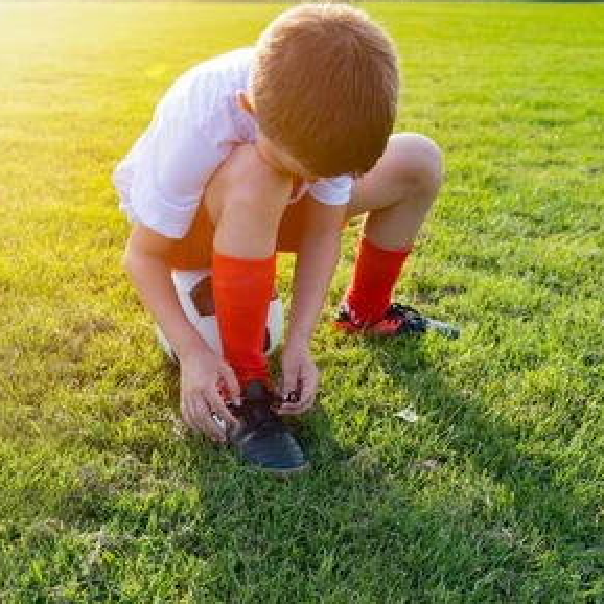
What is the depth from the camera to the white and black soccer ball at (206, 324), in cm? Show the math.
Edge pixels: (156, 328), (284, 327)
True size parallel to the image plane ~ 31.6 cm
Size in pixels = sqrt((284 - 156)**2 + (328 - 327)**2) = 128 px
Focal length ~ 780 px
Distance = focal length * true size / size in pixels = 780 * 31.6 / 128 = 192.6 cm
